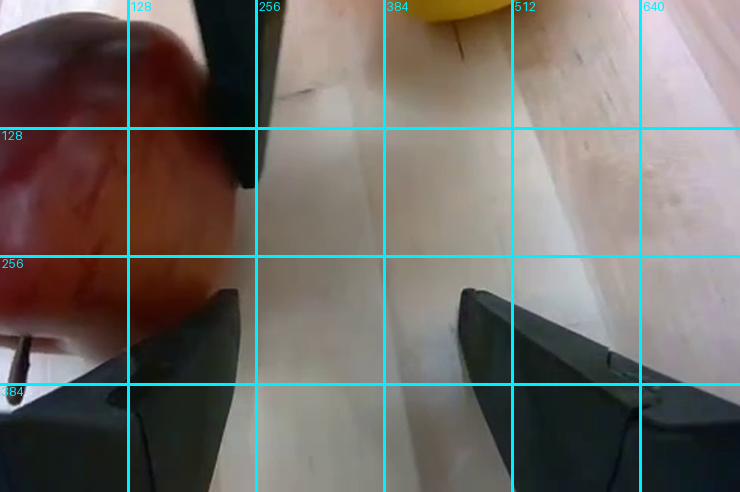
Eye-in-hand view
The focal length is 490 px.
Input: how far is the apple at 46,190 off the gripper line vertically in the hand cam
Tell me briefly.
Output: Shift 3.3 cm up to line up.
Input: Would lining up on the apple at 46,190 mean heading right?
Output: nope
